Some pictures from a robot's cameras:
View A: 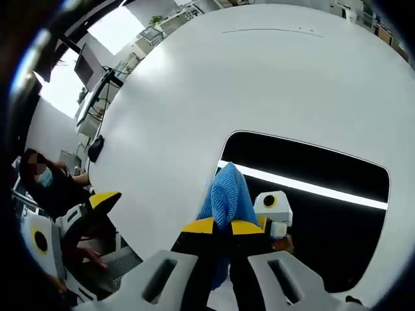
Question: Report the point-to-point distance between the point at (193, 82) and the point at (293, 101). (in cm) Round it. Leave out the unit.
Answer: 18

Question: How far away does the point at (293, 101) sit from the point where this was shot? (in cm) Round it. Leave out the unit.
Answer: 14

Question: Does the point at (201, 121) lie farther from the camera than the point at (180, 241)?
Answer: Yes

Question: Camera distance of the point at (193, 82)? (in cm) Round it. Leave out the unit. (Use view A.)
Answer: 23

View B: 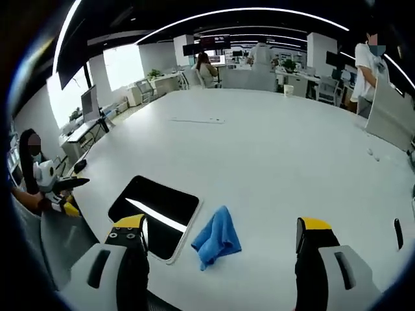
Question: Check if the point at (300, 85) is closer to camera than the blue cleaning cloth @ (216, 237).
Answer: No

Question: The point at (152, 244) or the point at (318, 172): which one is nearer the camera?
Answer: point at (152, 244)

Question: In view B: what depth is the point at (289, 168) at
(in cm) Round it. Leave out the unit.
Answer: 33

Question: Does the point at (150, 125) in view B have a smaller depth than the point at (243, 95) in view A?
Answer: No

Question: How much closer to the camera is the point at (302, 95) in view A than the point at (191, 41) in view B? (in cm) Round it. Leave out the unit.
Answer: 363

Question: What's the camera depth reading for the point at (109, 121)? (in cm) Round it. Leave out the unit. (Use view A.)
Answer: 39

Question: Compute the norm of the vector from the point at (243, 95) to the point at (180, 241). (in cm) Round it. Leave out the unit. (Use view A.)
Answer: 19

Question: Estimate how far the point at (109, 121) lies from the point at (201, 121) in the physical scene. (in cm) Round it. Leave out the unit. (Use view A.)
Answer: 43

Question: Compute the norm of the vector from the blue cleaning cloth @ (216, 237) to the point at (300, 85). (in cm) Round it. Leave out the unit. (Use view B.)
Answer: 326

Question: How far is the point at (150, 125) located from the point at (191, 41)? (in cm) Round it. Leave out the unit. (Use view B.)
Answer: 536

